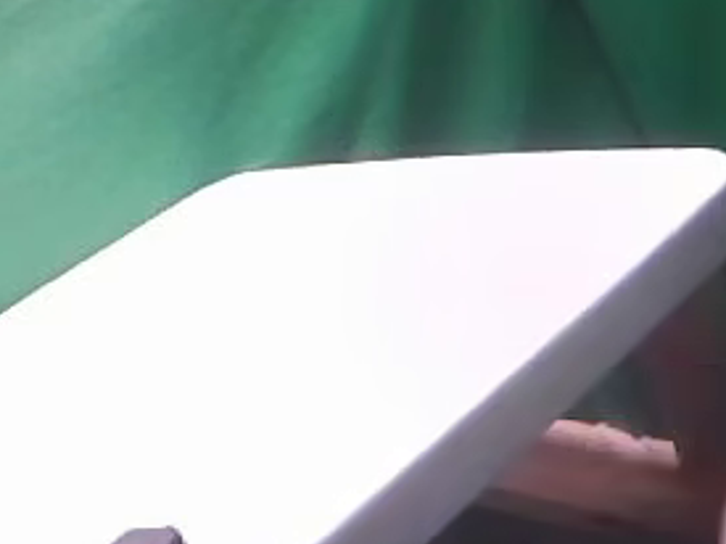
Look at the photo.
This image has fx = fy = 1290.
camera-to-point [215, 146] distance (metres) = 0.569
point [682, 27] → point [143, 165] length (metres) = 0.251
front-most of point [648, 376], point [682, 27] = point [648, 376]
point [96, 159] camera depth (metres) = 0.537
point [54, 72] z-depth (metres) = 0.525
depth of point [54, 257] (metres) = 0.529
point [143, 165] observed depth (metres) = 0.549
